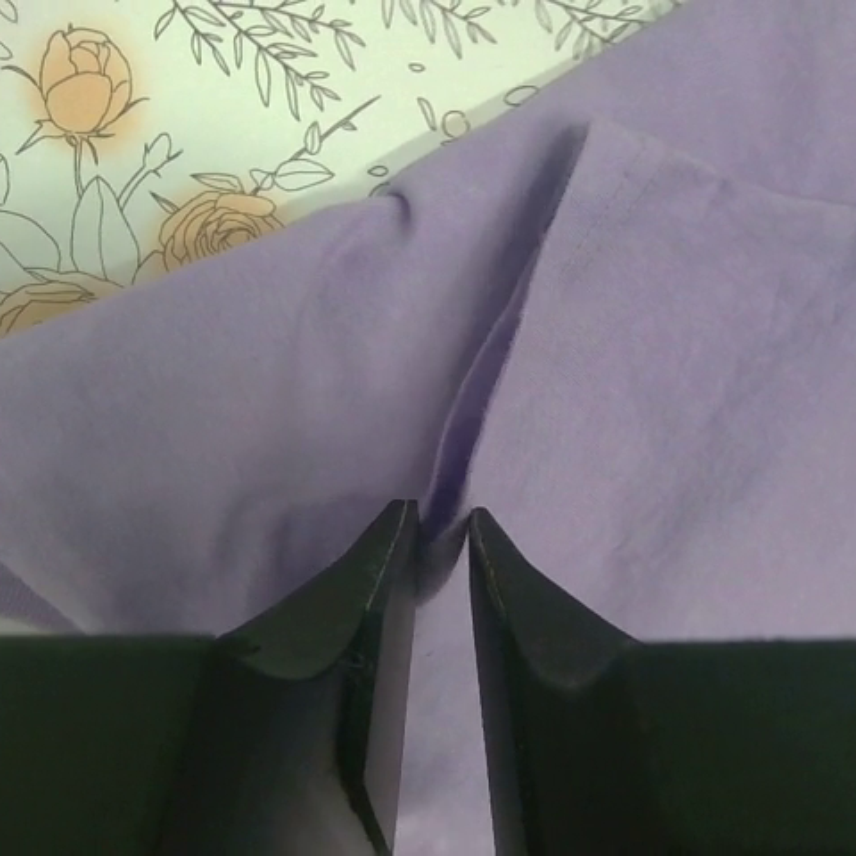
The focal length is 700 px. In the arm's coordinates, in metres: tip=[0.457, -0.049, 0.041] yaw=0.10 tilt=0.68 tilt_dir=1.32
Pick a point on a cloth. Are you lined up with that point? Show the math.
Cloth: pixel (694, 321)
Where the gripper would land, going straight down: (428, 507)
Offset right in the picture ≈ 0.066 m
Offset up in the picture ≈ 0.041 m
Picture right, in the arm's axes = (cos(yaw), sin(yaw)) = (cos(0.10), sin(0.10)) = (0.995, 0.100)
Picture up, in the arm's axes = (-sin(yaw), cos(yaw)) = (-0.100, 0.995)
Move = offset right * picture right + offset up * picture up = 0.066 * (0.995, 0.100) + 0.041 * (-0.100, 0.995) = (0.062, 0.047) m
New position = tip + move = (0.457, -0.049) + (0.062, 0.047) = (0.519, -0.002) m
Length of the move = sqrt(0.062^2 + 0.047^2) = 0.078 m
Lined up (within 0.02 m)? 0.078 >= 0.02, so no
